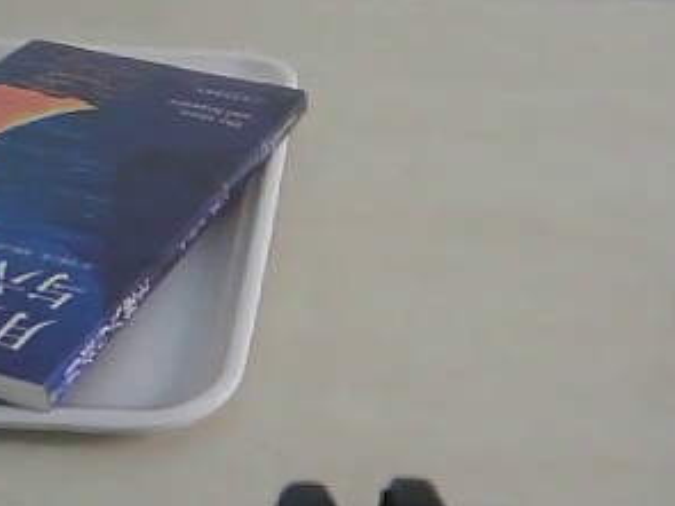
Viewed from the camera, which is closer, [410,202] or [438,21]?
[410,202]

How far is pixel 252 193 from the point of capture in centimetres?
47.3

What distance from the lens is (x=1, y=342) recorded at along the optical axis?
1.215ft

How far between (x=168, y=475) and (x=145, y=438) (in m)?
0.018

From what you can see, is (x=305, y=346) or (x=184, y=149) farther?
(x=184, y=149)

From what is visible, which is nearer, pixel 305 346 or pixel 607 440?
pixel 607 440

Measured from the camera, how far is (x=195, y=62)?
56.9cm

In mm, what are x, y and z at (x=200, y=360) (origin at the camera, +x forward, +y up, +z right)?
(393, -37, -48)

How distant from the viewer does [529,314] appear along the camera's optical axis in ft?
1.374

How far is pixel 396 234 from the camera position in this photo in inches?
18.10

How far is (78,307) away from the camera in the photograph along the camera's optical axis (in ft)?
1.267

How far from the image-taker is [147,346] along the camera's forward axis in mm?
400

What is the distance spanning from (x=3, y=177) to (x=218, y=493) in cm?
17.8

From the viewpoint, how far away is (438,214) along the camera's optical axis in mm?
473

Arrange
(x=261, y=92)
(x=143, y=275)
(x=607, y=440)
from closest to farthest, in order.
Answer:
(x=607, y=440), (x=143, y=275), (x=261, y=92)

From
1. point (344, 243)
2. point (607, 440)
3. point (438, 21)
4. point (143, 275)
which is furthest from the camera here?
point (438, 21)

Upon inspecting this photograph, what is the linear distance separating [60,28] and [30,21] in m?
0.018

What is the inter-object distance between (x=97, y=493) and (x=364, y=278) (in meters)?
0.138

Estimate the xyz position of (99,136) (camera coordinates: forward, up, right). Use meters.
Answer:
(0.480, 0.049, -0.100)

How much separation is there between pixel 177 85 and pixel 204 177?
0.081 meters

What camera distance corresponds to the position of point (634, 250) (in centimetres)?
45.4

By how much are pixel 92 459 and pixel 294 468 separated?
0.063 meters

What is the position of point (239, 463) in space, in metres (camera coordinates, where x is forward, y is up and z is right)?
(0.356, -0.066, -0.031)
